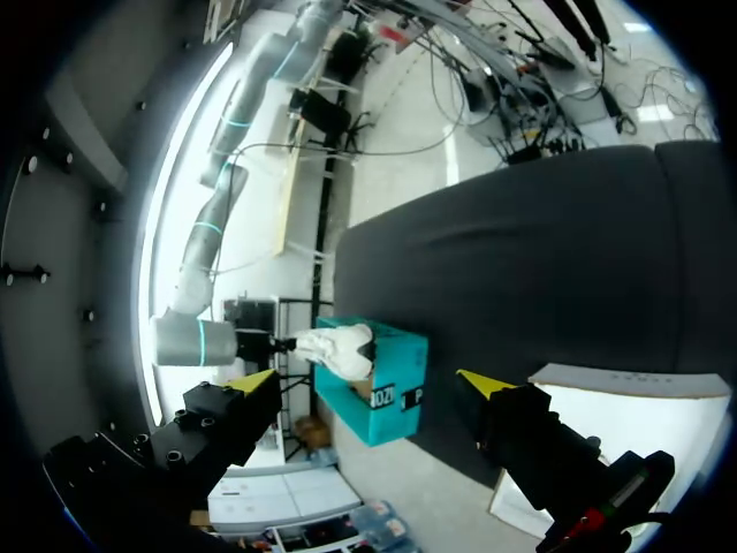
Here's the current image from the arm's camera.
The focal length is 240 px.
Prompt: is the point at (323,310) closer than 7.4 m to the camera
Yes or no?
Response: yes

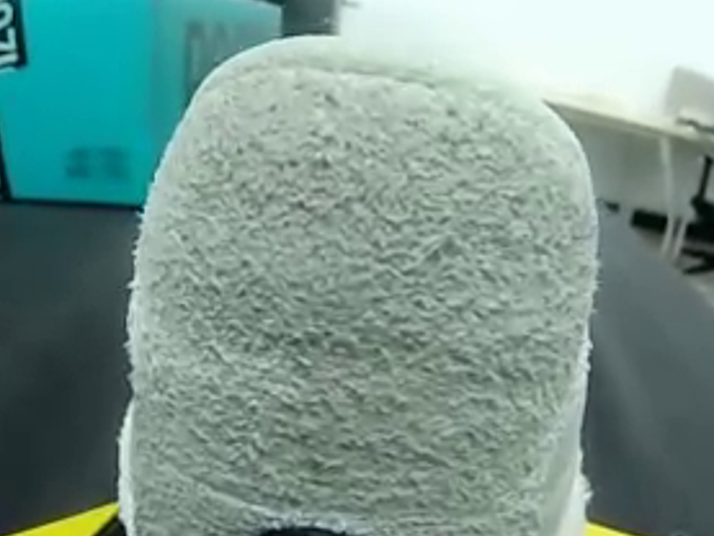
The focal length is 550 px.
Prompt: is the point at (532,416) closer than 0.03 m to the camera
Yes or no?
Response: no

